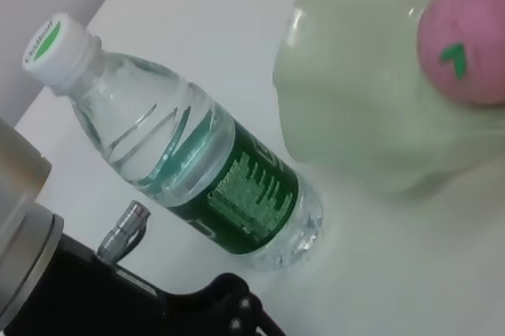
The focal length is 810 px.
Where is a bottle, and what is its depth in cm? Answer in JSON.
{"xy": [158, 130], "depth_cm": 38.1}
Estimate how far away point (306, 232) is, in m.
0.444
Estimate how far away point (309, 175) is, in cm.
48.3
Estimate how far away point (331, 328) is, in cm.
41.2
